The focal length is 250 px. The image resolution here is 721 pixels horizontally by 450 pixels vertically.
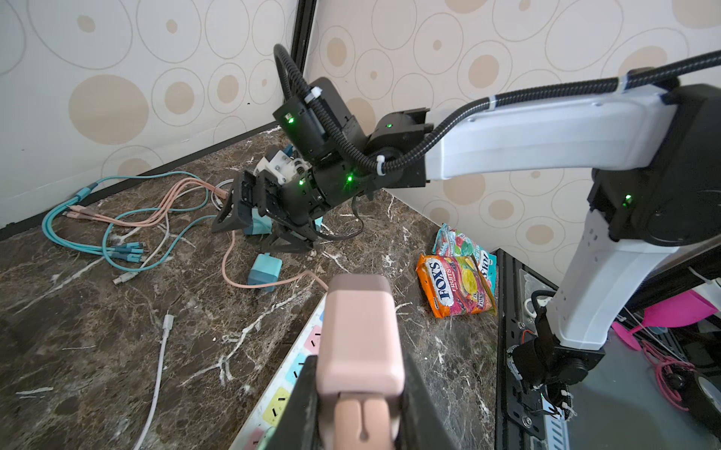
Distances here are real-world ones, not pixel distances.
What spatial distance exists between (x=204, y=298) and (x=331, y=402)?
36.2 cm

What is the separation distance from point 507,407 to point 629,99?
0.430m

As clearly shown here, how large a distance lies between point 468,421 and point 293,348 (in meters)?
0.289

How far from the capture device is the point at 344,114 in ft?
0.909

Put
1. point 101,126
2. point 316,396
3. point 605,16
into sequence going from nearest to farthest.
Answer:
point 316,396 < point 101,126 < point 605,16

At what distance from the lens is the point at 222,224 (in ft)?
1.029

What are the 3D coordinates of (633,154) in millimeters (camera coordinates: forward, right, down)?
(198, 218, -53)

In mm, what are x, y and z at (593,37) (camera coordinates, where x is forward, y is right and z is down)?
(442, 415, -310)

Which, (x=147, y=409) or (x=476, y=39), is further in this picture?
(x=476, y=39)

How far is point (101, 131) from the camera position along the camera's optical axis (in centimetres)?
39.7

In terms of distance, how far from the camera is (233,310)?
0.366 metres

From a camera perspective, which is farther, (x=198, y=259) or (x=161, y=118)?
(x=161, y=118)

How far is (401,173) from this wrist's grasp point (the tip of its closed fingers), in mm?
190

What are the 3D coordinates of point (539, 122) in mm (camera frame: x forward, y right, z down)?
(208, 150, -79)

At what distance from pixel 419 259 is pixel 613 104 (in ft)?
1.301

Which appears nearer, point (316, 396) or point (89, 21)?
point (316, 396)

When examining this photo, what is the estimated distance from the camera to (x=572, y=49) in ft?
1.511

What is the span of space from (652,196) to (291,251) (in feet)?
1.280

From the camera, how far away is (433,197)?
72.5 cm

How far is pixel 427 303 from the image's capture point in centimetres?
49.7

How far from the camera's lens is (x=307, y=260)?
0.463 meters

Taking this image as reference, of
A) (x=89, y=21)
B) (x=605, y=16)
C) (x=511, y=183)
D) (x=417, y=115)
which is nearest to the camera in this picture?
(x=417, y=115)

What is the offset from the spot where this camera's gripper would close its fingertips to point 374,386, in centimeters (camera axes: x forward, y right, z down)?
(-2.3, 0.6, -0.8)

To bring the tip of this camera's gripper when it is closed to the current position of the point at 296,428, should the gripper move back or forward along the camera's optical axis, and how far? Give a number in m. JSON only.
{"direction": "back", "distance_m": 0.033}

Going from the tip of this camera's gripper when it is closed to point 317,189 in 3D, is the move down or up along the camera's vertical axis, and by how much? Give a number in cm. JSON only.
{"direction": "up", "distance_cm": 9.1}

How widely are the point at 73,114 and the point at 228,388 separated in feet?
1.376

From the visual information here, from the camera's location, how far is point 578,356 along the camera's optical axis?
0.361 metres
